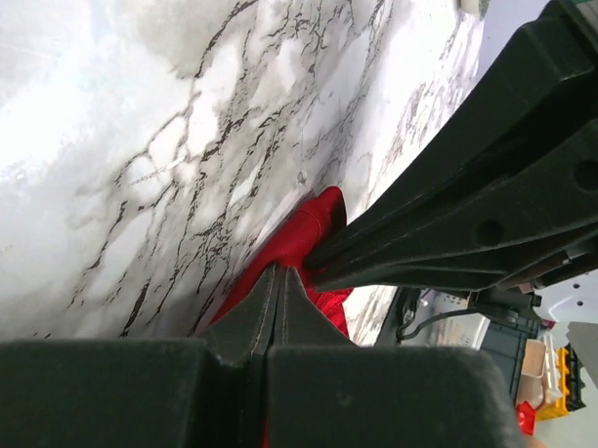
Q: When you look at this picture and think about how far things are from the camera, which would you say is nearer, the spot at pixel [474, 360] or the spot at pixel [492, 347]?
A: The spot at pixel [474, 360] is the nearer one.
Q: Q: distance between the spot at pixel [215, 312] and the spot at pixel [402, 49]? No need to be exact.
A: Straight line: 20 centimeters.
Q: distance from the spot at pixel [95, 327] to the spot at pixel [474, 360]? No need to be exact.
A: Roughly 9 centimeters.
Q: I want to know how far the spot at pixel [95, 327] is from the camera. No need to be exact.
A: Around 9 centimeters.
